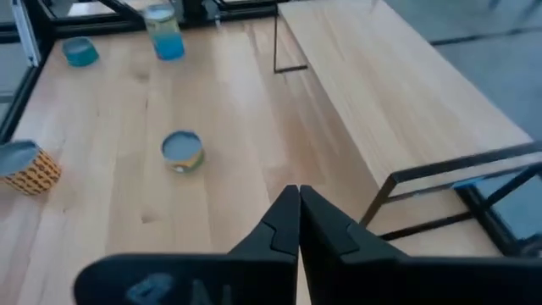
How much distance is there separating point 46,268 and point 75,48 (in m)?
0.478

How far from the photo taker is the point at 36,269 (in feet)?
1.157

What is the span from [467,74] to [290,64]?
215.3 centimetres

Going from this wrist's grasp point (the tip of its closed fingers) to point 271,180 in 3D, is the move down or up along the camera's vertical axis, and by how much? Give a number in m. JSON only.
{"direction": "down", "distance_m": 0.028}

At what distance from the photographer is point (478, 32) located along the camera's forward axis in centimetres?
249.7

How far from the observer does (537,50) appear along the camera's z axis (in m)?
2.307

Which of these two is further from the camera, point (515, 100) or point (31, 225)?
point (515, 100)

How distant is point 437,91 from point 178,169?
0.391 m

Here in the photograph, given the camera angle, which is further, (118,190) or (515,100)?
(515,100)

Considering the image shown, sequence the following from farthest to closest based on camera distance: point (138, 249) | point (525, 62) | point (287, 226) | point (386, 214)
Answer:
1. point (525, 62)
2. point (386, 214)
3. point (138, 249)
4. point (287, 226)

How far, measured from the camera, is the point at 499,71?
2124mm

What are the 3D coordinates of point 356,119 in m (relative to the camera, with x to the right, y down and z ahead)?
(0.103, -0.038, 0.320)

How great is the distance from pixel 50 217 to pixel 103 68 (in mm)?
363

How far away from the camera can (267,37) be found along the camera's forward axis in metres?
0.698

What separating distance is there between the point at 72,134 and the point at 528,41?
134.05 inches

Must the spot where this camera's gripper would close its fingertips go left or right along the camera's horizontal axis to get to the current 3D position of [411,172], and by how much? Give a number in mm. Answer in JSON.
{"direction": "right", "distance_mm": 114}

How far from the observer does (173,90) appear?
569mm

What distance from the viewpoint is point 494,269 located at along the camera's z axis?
0.033 metres

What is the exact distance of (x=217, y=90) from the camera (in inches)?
22.48

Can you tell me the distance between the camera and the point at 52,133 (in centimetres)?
49.4

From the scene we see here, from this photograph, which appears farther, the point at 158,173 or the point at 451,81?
the point at 158,173

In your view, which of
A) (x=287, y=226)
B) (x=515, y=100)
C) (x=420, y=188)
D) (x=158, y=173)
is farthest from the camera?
(x=515, y=100)

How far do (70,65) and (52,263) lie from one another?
46.2 centimetres

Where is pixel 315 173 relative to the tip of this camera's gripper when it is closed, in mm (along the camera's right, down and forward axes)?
(65, 18, 341)

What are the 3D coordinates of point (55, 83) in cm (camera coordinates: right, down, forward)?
(-46.0, -14.5, 57.9)

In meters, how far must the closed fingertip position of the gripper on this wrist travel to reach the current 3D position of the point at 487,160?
0.242

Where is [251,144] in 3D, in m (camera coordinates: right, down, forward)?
(-0.033, -0.012, 0.484)
